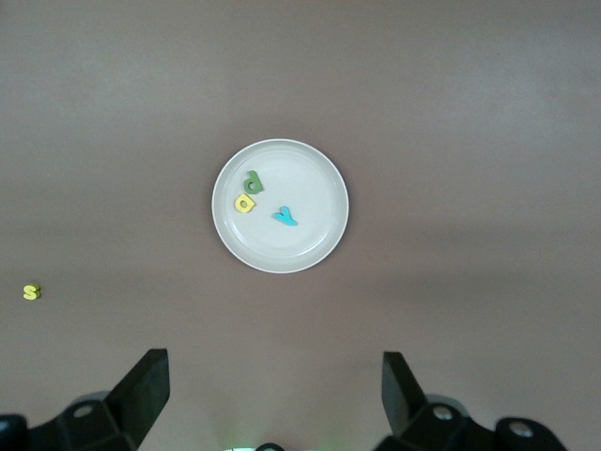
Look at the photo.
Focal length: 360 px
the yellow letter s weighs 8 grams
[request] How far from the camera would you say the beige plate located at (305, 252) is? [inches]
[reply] 21.9
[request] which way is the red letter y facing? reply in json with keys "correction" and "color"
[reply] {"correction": "the letter y isn't red, it's blue", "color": "blue"}
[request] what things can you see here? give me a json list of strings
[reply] ["plate", "toy letters", "black gripper fingers", "flat surface"]
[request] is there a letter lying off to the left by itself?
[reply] yes, there is
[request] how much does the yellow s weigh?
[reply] 8 grams
